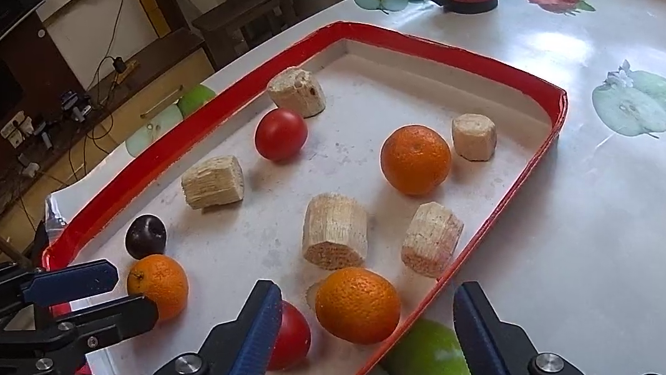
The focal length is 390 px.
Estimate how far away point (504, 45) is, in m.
0.291
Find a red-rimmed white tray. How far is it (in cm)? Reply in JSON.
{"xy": [381, 79], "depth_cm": 28.4}
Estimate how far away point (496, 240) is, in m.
0.183
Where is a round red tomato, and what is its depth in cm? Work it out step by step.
Position in the image: (280, 135)
Edges: (268, 159), (292, 111)
Apparent span = √((292 − 268)² + (159 − 111)²) = 54 px
Physical span ≈ 3.3 cm
Distance = focal length × physical span ÷ apparent span = 390 × 3.3 ÷ 54 = 23.8 cm
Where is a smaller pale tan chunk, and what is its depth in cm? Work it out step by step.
Position in the image: (215, 180)
Edges: (208, 158), (216, 205)
Apparent span = √((216 − 208)² + (205 − 158)²) = 48 px
Physical span ≈ 2.8 cm
Distance = focal length × physical span ÷ apparent span = 390 × 2.8 ÷ 48 = 22.8 cm
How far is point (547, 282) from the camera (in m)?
0.163
